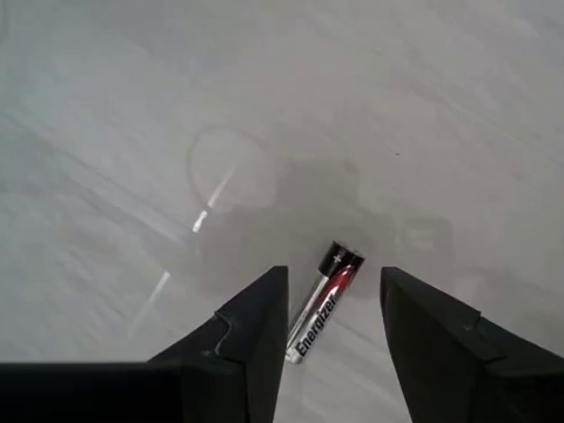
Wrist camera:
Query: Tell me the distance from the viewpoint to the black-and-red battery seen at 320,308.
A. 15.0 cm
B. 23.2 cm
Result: A
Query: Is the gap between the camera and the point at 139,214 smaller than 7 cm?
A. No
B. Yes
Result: A
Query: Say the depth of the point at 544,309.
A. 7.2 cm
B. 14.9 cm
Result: B
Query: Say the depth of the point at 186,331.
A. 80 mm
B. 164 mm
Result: B
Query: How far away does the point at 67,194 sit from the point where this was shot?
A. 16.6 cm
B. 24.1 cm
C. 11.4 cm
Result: A
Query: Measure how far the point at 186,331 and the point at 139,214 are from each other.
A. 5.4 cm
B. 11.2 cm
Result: A
